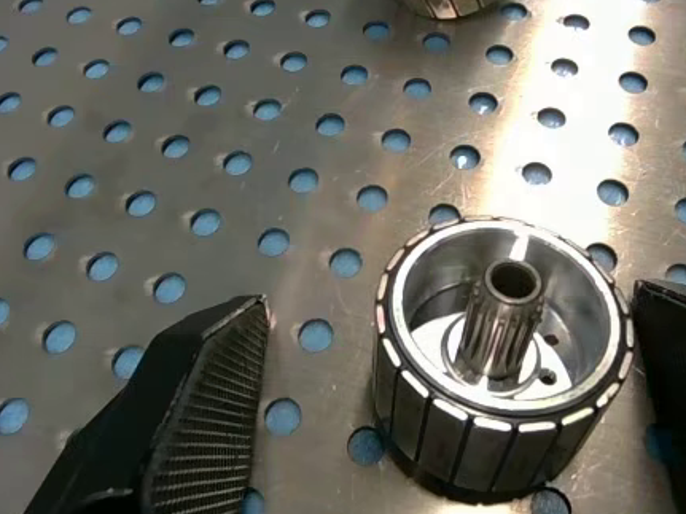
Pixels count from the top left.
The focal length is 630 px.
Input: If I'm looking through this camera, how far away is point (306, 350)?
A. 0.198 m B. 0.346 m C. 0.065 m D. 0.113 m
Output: D.
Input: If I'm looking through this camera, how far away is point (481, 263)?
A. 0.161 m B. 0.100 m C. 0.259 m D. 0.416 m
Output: B.
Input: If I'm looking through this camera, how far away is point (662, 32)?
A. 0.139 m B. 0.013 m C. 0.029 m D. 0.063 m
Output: A.
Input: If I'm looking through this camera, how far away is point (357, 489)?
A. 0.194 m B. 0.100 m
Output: B.
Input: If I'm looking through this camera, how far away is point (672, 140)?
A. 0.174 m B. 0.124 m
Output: B.
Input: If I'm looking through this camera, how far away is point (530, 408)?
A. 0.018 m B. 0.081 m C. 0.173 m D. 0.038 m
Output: B.
